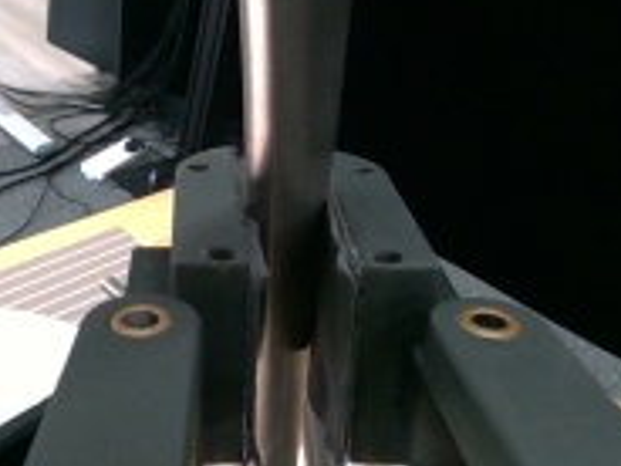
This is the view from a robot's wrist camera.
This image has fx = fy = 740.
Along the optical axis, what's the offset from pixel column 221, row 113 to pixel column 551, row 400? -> about -1.68 m
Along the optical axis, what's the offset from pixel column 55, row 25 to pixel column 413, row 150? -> about -0.94 m
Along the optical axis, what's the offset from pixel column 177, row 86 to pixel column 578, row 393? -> about -1.96 m
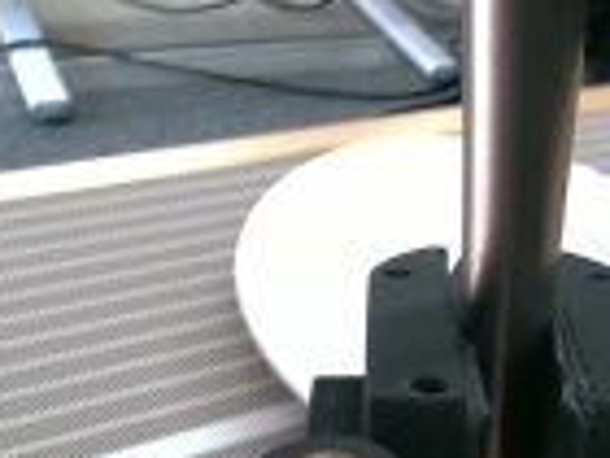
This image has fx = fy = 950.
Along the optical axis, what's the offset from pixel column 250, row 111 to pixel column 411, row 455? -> about -1.78 m
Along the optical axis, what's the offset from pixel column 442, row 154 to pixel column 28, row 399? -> about -0.10 m
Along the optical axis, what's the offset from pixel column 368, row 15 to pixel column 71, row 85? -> about -0.40 m
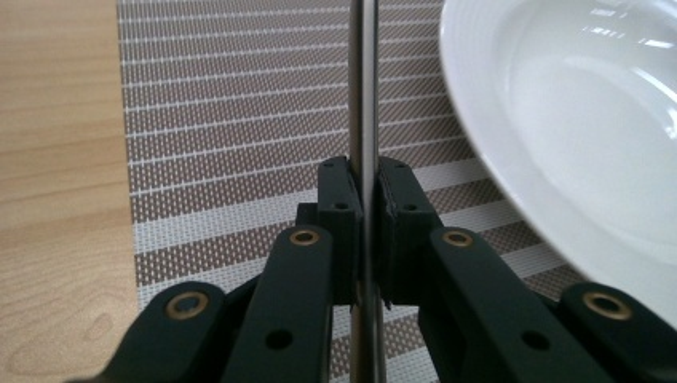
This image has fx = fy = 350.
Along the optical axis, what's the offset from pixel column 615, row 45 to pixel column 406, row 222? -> about -0.12 m
